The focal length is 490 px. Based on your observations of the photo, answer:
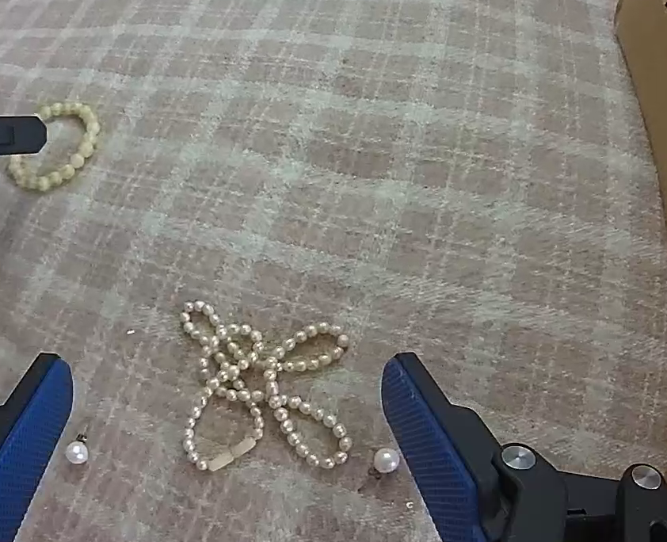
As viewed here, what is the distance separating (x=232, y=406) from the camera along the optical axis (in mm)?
166

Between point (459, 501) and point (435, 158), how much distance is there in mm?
148

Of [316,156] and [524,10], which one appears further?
[524,10]

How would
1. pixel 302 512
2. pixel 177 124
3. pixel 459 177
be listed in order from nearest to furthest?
pixel 302 512 → pixel 459 177 → pixel 177 124

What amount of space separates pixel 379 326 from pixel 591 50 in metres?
0.18

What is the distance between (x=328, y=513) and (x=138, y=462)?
0.234 ft

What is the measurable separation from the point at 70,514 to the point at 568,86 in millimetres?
284

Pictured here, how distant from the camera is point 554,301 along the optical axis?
168 mm

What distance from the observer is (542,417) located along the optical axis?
0.15 metres

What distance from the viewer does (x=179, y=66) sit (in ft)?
0.77

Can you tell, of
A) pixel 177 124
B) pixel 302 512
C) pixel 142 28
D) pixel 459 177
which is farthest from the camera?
pixel 142 28

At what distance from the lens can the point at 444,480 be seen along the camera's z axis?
0.275 feet

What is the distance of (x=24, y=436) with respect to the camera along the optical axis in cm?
7.4

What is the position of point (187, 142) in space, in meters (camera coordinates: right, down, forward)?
(-0.067, -0.060, 0.213)

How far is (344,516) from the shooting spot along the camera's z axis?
0.15 metres

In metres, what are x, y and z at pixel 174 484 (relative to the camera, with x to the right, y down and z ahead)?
(-0.053, 0.078, 0.156)

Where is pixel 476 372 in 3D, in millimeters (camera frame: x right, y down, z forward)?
(51, 35, 163)

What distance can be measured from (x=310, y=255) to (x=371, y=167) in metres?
0.04

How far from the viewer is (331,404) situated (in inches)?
6.46

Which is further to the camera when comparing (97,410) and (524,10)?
(524,10)

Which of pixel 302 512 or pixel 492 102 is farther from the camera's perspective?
pixel 492 102

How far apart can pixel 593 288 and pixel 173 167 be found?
0.18 metres

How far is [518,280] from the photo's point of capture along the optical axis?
0.17m
